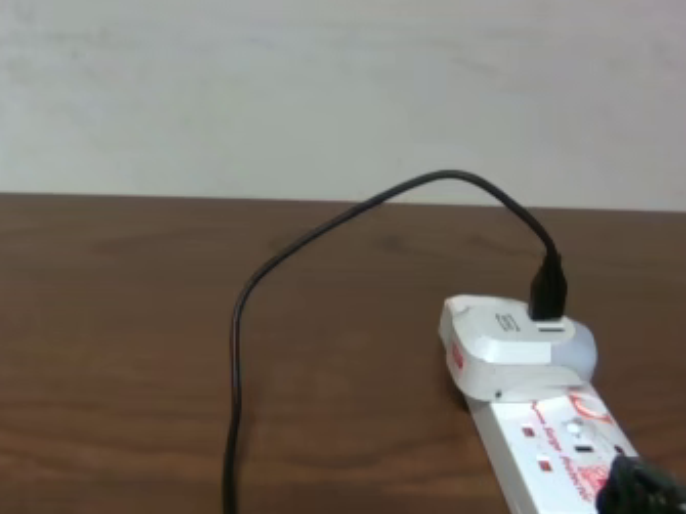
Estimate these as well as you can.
[INFO] closer to viewer the point at (x=375, y=345) vs the point at (x=654, y=302): the point at (x=375, y=345)
[INFO] camera distance difference the point at (x=496, y=267) vs the point at (x=576, y=400): 174mm
[INFO] range to the point at (x=482, y=265): 531mm
[INFO] farther one between the point at (x=187, y=144) and the point at (x=617, y=300): the point at (x=187, y=144)
